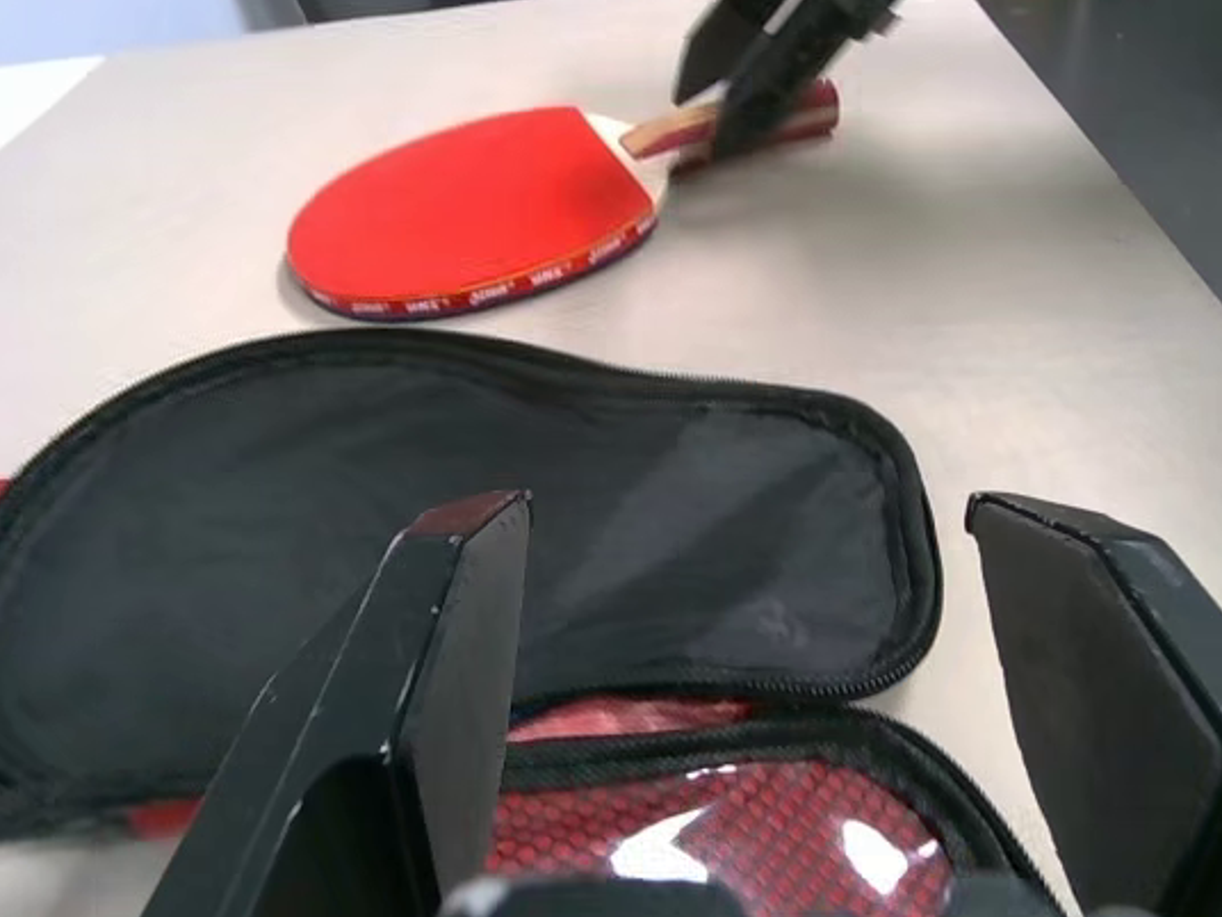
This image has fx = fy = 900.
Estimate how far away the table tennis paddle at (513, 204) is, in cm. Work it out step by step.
Physical size ≈ 18.1 cm
Edge pixels: (293, 268), (705, 150)
Size in the image = sqrt((705 - 293)^2 + (268 - 150)^2) = 429 px
Depth = focal length * physical size / size in the image = 900 * 18.1 / 429 = 38.0 cm
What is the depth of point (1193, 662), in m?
0.065
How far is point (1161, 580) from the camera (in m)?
0.073
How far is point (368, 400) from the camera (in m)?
0.288
